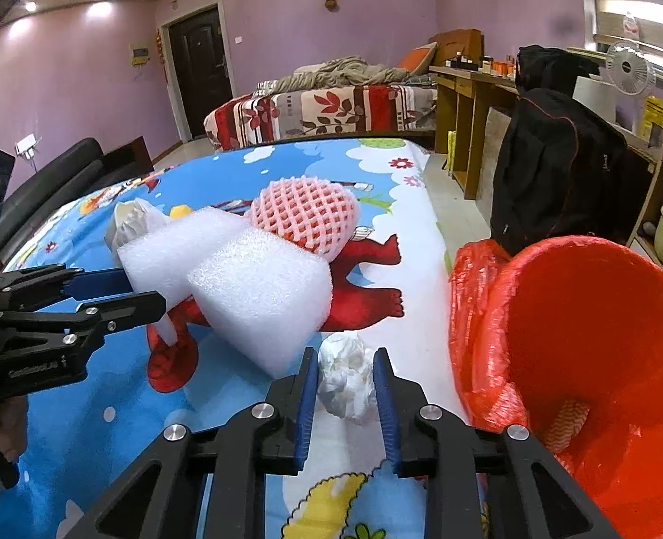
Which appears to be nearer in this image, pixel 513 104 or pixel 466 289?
pixel 466 289

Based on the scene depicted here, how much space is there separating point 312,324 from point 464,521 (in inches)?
5.34

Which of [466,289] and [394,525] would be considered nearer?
[394,525]

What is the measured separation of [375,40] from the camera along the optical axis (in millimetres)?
2617

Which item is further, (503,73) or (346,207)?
(503,73)

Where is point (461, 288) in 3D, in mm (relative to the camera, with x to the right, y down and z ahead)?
(87, 12, 180)

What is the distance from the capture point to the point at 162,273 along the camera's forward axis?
0.151 m

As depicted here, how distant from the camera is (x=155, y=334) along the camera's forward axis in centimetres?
19.8

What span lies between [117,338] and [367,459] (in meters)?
0.226

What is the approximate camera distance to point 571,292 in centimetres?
18.9

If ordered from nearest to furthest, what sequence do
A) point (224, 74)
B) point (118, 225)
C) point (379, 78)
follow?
point (118, 225) < point (379, 78) < point (224, 74)

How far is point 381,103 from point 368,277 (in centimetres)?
213.6

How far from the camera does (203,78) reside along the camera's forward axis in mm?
3113

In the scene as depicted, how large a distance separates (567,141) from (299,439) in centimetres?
73.1

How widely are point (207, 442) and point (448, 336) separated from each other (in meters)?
0.152

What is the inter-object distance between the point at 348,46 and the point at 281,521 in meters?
3.856

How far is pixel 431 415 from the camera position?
70mm

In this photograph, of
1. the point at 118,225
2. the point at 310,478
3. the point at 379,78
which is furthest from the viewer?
the point at 379,78

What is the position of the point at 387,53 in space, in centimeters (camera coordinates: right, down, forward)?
(63.8, -261.8, 271.5)

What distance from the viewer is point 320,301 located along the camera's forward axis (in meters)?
0.164

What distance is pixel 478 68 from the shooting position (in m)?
1.327

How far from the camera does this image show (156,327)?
6.36 inches

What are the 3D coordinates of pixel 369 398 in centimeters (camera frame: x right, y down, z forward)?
(1.7, 5.9, 12.2)
